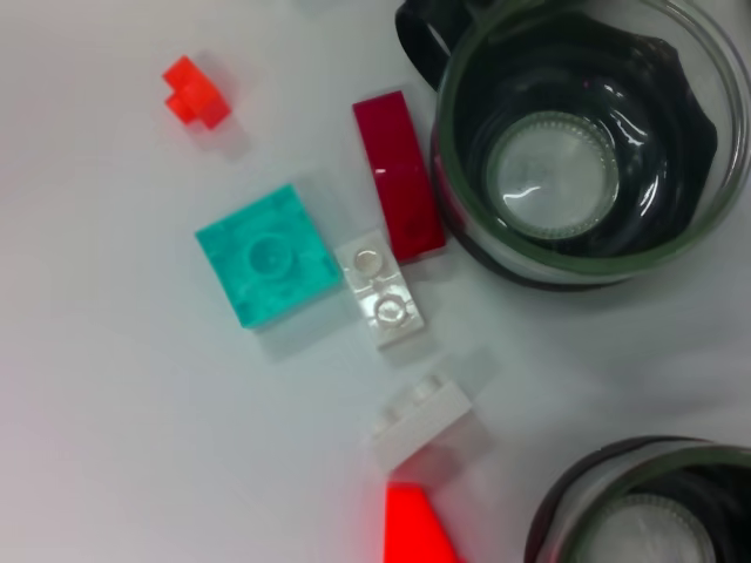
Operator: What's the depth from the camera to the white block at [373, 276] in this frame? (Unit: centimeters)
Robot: 21.6 centimeters from the camera.
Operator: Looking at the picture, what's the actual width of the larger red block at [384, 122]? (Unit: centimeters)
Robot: Around 1.5 centimeters, I'd say.
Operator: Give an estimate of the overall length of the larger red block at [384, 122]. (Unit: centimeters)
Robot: That's around 5.1 centimeters.
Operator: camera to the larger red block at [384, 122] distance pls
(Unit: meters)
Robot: Its depth is about 0.220 meters.
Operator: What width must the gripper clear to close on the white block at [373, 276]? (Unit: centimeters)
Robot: Just about 1.5 centimeters.
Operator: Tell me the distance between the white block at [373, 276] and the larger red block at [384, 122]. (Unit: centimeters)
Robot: About 4.8 centimeters, straight-line.
